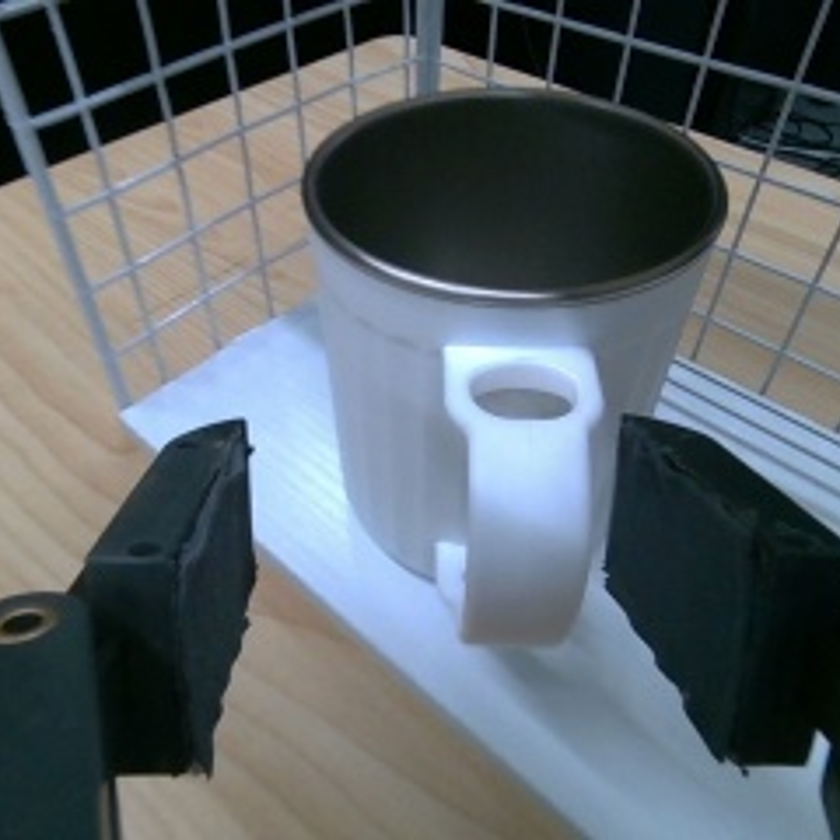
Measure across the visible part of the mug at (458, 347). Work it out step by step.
True size ≈ 12.7 cm
Edge pixels: (385, 551), (551, 91)
Size in the image = √((551 − 385)² + (551 − 91)²) = 489 px
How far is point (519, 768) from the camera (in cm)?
17.7
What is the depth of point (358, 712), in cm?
20.1
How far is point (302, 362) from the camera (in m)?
0.28
